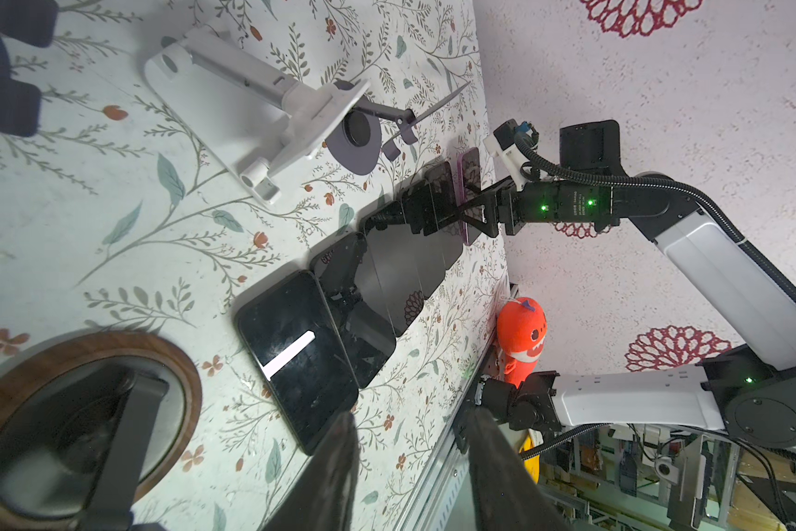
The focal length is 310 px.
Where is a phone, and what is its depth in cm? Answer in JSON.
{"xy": [284, 324], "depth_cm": 25.0}
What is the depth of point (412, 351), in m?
0.417
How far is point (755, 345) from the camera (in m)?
0.349
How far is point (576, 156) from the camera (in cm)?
39.5
